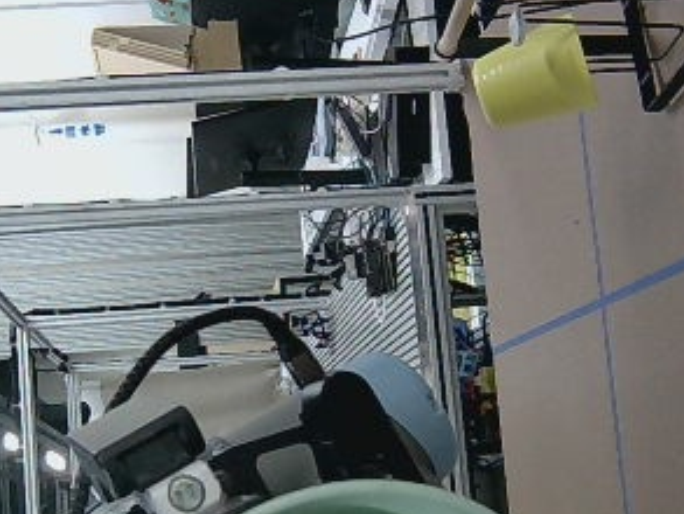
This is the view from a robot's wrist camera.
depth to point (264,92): 1.492 m
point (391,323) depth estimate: 2.356 m
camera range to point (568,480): 1.206 m
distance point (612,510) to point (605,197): 0.311 m
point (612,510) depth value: 1.078 m
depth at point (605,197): 1.065 m
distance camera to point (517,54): 0.859 m
